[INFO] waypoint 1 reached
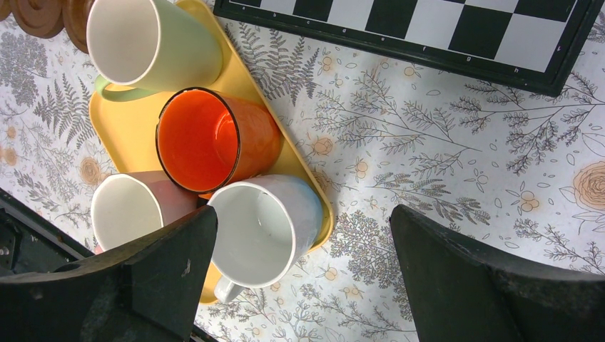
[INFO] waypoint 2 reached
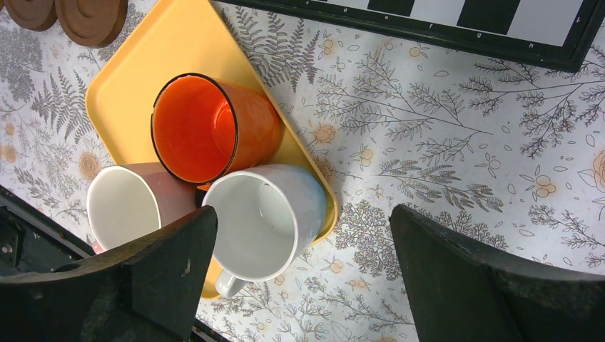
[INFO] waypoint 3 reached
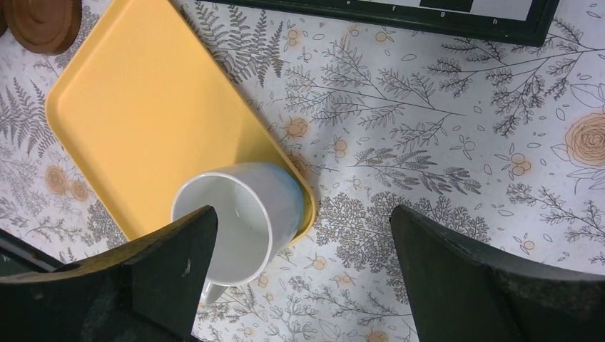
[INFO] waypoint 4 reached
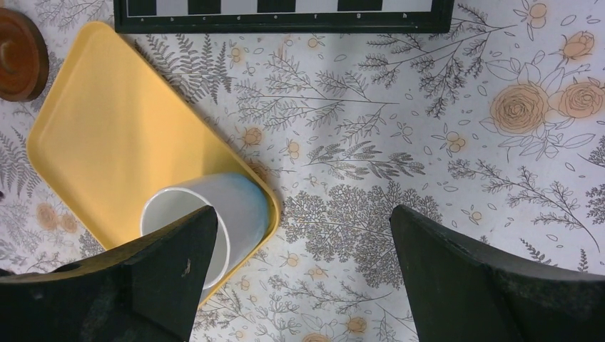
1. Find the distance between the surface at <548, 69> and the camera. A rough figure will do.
9in
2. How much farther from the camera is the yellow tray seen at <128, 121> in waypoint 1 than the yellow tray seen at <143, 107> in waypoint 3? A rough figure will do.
2in
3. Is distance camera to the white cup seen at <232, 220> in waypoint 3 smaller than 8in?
no
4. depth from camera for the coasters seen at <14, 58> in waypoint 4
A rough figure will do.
15in
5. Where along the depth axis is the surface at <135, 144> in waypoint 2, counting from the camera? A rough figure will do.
15in
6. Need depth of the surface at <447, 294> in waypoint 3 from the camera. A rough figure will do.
4in
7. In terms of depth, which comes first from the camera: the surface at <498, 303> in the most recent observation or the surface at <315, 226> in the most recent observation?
the surface at <498, 303> in the most recent observation
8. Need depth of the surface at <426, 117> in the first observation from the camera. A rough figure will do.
11in
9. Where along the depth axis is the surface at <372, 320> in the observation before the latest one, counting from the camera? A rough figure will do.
12in
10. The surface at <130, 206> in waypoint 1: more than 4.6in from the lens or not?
yes
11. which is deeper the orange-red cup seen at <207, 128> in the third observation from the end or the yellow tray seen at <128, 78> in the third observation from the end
the yellow tray
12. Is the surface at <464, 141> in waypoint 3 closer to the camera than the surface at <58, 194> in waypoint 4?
yes
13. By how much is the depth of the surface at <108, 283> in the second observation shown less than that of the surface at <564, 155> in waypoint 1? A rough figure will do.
7in
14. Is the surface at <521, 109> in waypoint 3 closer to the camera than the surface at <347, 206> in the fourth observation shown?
yes
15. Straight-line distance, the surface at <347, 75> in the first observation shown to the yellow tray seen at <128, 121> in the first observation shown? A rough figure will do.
11in
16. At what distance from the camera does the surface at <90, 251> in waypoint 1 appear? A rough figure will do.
18in
